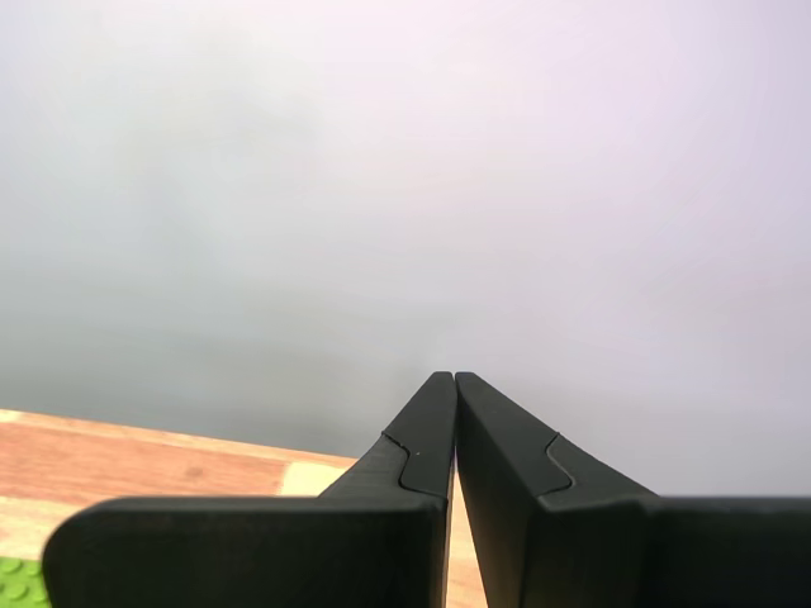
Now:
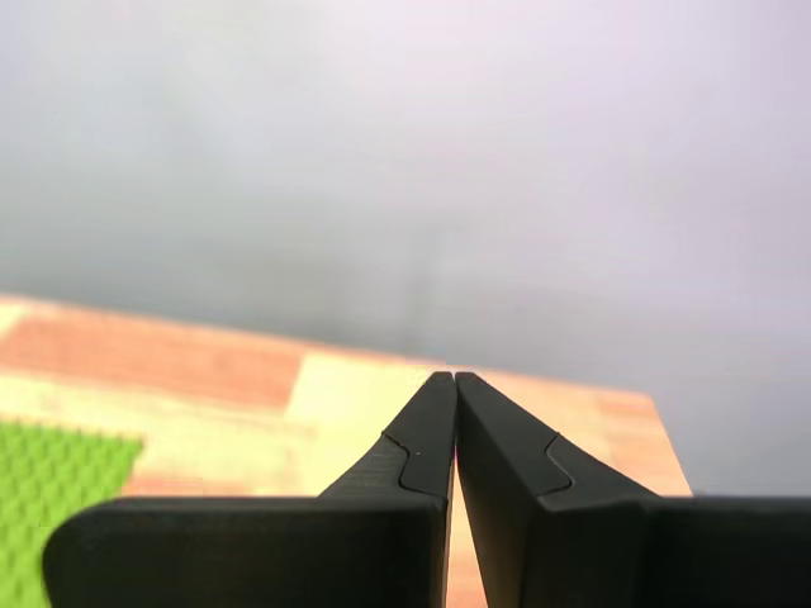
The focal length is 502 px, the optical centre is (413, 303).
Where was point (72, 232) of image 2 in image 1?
[51, 329]
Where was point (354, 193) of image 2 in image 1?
[344, 284]
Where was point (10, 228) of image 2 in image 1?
out of view
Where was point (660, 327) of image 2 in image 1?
[668, 415]
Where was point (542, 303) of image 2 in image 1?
[543, 393]
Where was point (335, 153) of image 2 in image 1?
[325, 245]
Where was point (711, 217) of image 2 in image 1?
[709, 300]
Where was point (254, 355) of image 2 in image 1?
[234, 461]
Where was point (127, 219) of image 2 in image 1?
[109, 315]
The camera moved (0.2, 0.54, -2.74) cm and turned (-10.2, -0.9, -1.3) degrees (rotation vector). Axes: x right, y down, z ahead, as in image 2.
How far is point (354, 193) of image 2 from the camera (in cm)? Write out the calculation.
In image 1: (344, 284)
Lens distortion: small
Without the rotation = (344, 284) rotated by (10.2, 0.9, 1.3) degrees = (352, 192)
Disparity in x = 352 - 354 = -2 px, too small to triangulate
Depth by eye ≈ 67.1 cm
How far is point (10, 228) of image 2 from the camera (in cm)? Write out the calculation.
In image 1: out of view, so can't triangulate
Depth by eye ≈ 73.4 cm
